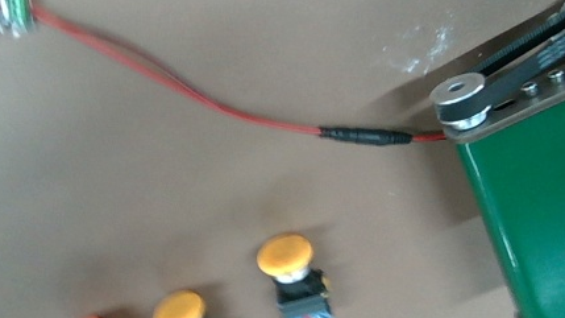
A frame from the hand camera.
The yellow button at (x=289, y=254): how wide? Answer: Just about 3.9 centimetres.
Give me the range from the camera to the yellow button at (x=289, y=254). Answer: It's 35.3 centimetres away.
